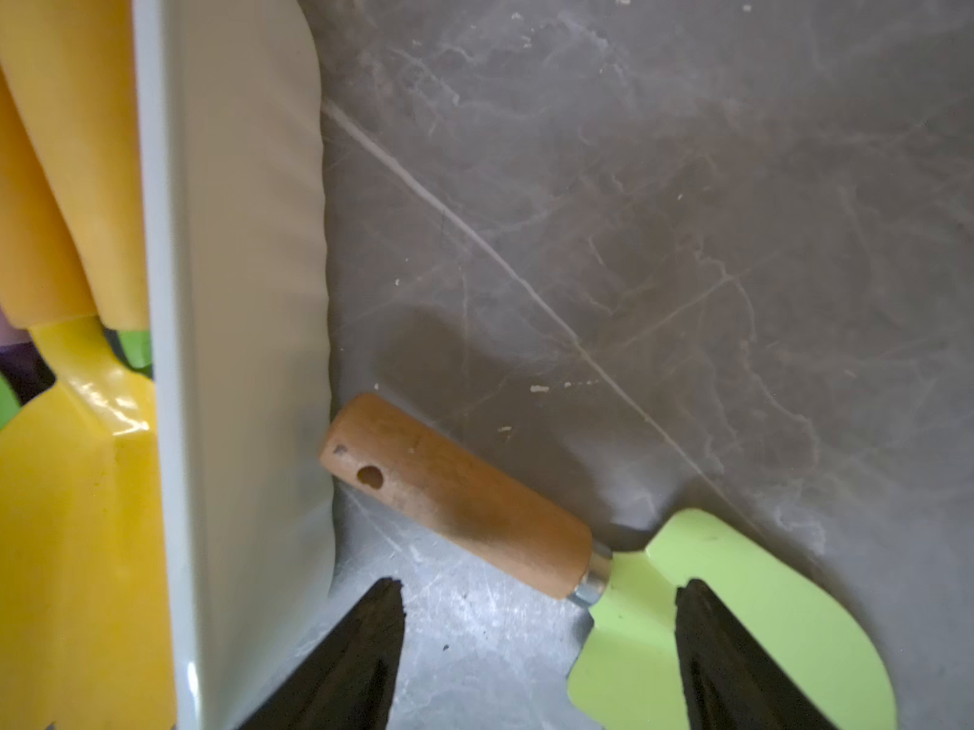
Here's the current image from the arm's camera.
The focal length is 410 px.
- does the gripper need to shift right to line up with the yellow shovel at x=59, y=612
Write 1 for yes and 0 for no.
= 0
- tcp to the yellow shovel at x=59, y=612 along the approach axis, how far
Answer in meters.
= 0.009
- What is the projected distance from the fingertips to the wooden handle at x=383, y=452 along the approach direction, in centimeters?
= 2.4
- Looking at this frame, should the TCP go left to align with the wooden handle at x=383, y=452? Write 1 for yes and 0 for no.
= 1
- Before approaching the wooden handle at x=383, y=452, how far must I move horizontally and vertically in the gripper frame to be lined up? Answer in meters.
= left: 0.038 / up: 0.021
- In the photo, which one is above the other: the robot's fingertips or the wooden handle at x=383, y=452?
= the wooden handle at x=383, y=452
